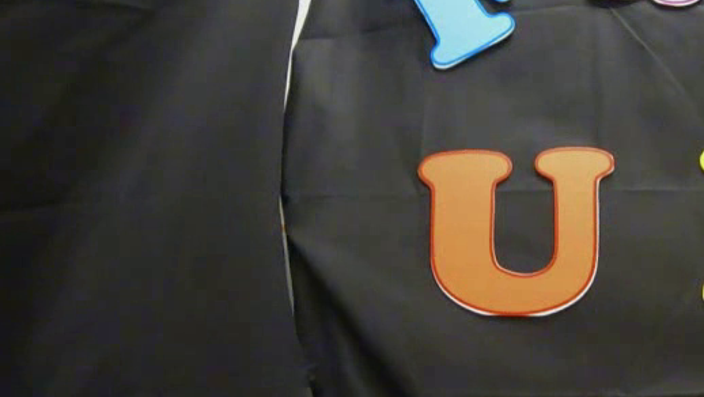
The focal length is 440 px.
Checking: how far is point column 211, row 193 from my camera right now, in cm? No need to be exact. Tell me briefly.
Close to 75 cm.
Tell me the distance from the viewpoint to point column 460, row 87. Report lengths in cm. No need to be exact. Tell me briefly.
Around 73 cm.
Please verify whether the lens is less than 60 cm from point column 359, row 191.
no
